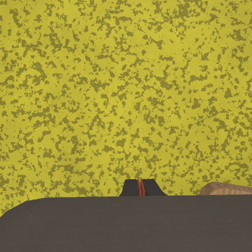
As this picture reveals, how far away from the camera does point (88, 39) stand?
163mm

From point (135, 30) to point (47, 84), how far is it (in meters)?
0.08

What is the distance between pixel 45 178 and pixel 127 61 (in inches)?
4.56

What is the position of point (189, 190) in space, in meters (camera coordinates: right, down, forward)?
(0.052, 0.053, 0.171)

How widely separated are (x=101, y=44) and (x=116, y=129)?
0.227 feet

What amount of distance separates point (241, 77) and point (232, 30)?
3.7cm

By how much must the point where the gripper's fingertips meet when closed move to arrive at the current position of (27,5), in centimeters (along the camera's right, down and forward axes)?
(-8.8, -13.9, 0.7)

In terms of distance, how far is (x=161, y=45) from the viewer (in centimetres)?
16.4

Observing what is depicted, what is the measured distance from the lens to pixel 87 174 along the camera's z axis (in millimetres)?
170

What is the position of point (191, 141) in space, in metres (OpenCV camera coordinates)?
(0.053, 0.012, 0.168)

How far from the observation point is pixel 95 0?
16.2 cm

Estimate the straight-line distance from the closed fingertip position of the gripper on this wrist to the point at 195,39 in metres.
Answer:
0.12

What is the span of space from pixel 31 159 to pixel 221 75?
169 mm

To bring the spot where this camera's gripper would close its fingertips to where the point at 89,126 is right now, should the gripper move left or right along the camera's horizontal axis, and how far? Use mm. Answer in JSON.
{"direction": "left", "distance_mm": 40}

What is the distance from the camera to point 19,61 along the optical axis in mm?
165

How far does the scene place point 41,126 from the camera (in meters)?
0.17

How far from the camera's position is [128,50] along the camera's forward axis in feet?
0.54

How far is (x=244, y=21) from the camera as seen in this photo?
0.16m

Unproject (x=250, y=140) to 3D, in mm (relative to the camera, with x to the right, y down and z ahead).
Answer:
(101, 12, 168)

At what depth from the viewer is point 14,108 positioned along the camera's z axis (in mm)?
167

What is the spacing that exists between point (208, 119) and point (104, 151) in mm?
89
